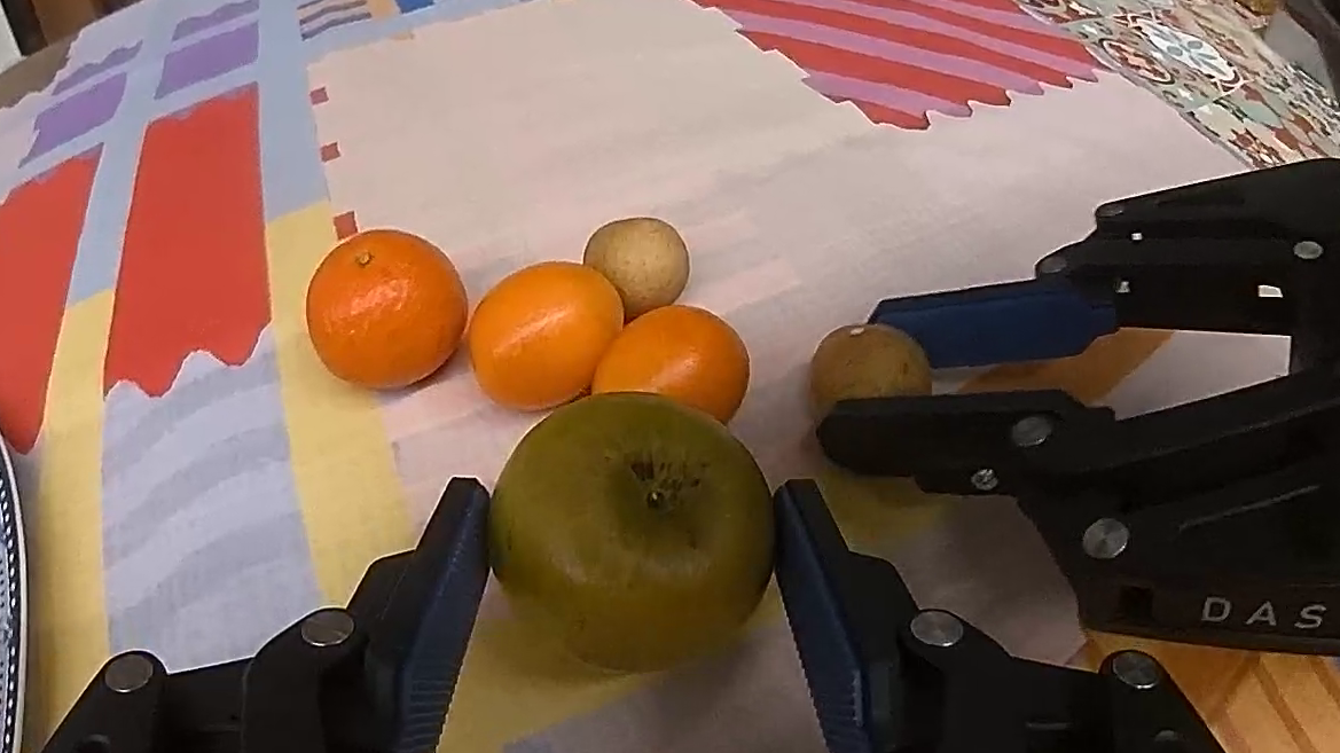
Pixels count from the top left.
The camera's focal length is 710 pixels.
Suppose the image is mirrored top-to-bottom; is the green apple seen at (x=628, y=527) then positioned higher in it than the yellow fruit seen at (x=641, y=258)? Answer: Yes
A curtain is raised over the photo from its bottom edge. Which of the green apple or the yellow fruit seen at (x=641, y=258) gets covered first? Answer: The green apple
